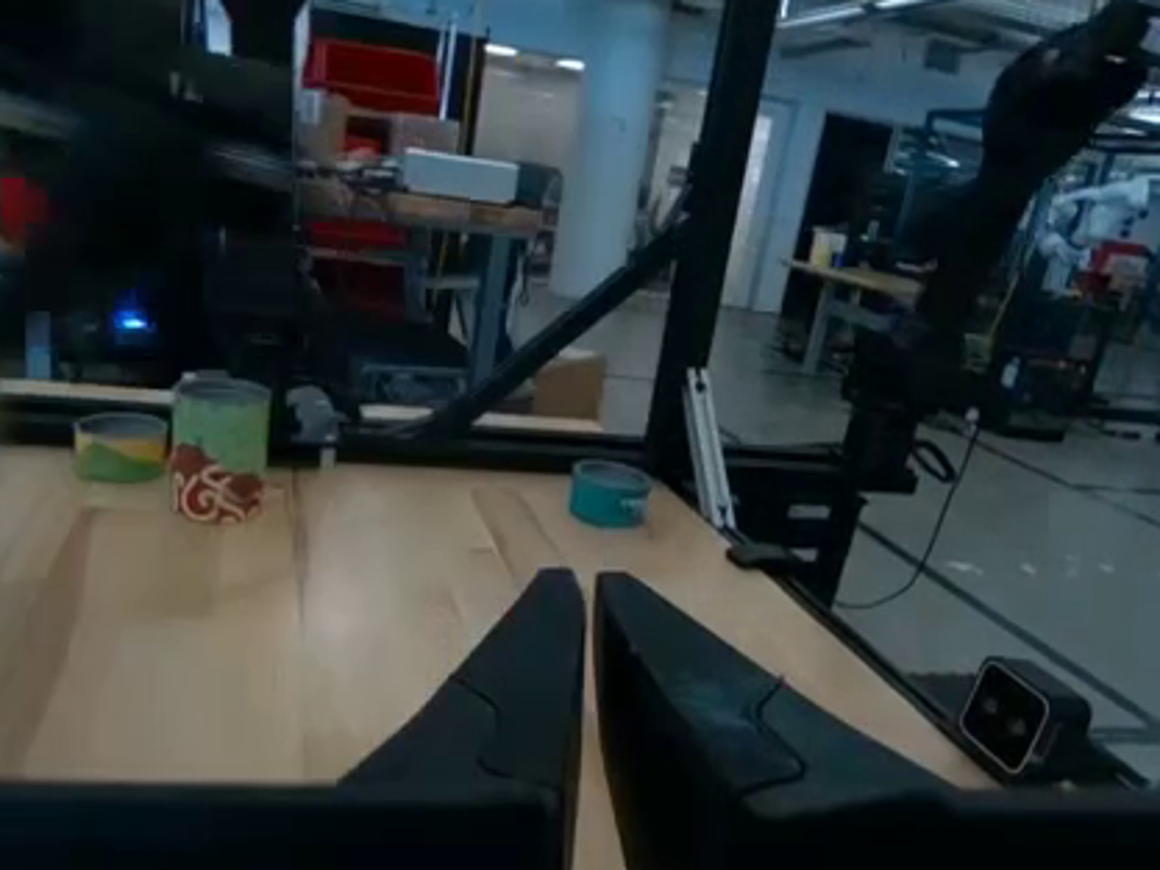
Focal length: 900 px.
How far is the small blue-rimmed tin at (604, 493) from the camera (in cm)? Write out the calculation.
True span ≈ 6.0 cm
Edges: (572, 490), (646, 498)
Apparent span = √((646 - 572)² + (498 - 490)²) = 74 px
Depth = focal length · true span / apparent span = 900 · 6.0 / 74 = 73.0 cm
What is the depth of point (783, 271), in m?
4.83
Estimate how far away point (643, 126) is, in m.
4.81
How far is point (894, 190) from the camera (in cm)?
466.9
